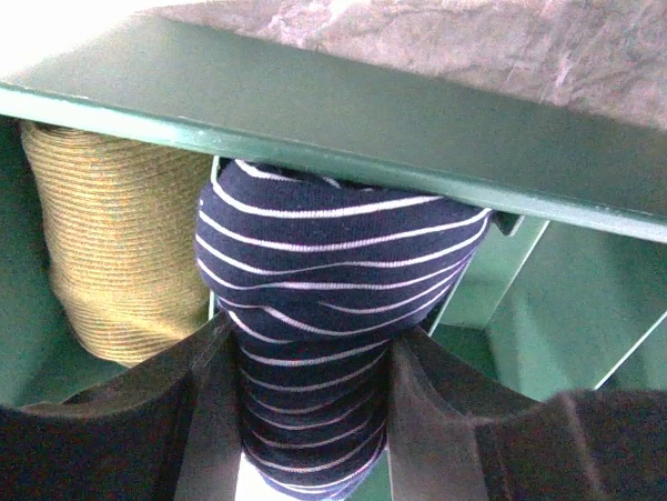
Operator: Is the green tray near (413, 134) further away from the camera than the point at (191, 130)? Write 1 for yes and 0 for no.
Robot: 1
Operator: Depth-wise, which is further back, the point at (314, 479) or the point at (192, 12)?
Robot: point at (192, 12)
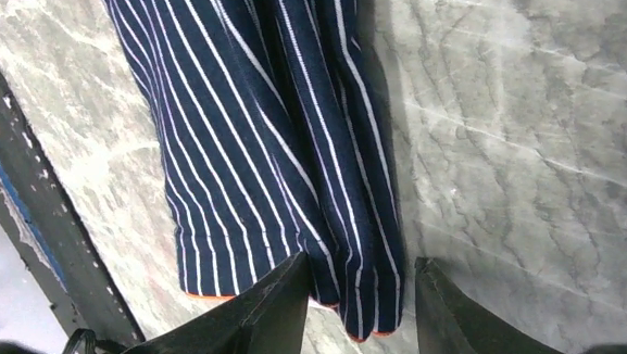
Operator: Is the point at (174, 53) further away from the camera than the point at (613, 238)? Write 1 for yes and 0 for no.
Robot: 1
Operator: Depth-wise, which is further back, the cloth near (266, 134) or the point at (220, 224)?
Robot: point at (220, 224)
